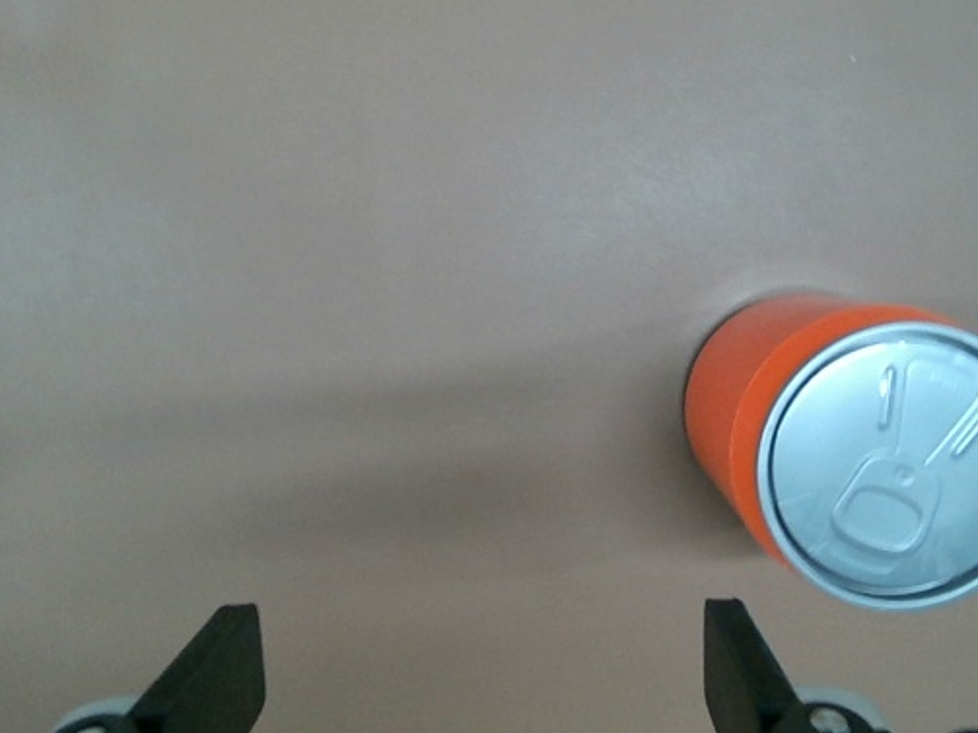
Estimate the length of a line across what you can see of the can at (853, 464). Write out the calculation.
Real span ≈ 16.4 cm
Endpoints: (795, 568), (939, 315)
Apparent span = √((939 - 795)² + (568 - 315)²) = 291 px
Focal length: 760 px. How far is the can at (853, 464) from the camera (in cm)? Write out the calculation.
Distance = focal length × real span / apparent span = 760 × 16.4 / 291 = 42.8 cm
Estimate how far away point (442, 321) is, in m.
0.627
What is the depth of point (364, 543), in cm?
64.9
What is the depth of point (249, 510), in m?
0.651
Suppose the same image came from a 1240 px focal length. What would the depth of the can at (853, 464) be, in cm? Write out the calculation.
Distance = focal length × real span / apparent span = 1240 × 16.4 / 291 = 69.9 cm
